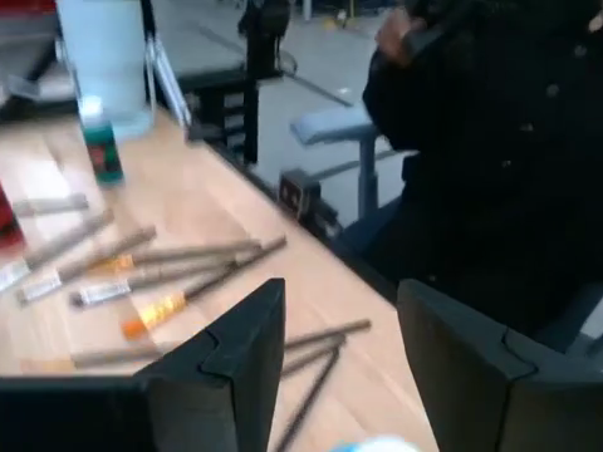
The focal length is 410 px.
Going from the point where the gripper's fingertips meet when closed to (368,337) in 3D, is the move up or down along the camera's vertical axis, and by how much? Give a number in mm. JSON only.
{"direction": "down", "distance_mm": 77}

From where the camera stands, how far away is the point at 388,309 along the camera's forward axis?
380 millimetres

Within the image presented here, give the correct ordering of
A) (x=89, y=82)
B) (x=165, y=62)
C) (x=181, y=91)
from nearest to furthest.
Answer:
(x=89, y=82) < (x=165, y=62) < (x=181, y=91)

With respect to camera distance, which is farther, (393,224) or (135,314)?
(393,224)

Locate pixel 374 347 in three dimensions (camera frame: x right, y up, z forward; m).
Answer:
(0.063, -0.103, 0.345)

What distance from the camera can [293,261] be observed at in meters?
0.42

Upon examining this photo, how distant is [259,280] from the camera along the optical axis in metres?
0.40

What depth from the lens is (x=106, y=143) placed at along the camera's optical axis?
19.21 inches

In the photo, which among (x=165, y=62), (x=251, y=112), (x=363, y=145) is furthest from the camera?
(x=363, y=145)

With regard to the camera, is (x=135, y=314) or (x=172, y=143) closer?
(x=135, y=314)

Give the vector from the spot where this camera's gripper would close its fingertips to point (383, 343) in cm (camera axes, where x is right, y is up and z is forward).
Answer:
(5.9, -8.1, 23.9)

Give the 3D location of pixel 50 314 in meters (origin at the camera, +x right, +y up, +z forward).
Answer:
(-0.219, -0.078, 0.356)

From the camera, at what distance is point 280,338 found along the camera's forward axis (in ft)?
0.31

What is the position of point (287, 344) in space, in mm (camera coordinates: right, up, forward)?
(-12, -99, 340)

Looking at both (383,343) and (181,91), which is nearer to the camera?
(383,343)

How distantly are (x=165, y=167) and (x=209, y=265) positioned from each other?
0.21 metres

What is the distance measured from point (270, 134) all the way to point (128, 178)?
83.33 inches

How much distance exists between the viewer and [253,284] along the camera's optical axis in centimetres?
39.7

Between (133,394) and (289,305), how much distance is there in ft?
1.14

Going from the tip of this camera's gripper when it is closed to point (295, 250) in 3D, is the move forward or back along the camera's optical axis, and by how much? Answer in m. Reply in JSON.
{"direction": "forward", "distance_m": 0.330}

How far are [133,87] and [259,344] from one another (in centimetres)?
61.9

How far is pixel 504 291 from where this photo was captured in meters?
0.64

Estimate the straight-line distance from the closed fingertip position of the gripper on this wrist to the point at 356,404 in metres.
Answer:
0.23

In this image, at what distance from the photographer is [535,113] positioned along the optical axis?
49.8 cm

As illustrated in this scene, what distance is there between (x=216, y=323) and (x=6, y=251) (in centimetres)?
43.7

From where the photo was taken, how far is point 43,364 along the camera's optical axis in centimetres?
31.7

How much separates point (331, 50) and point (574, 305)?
3.85m
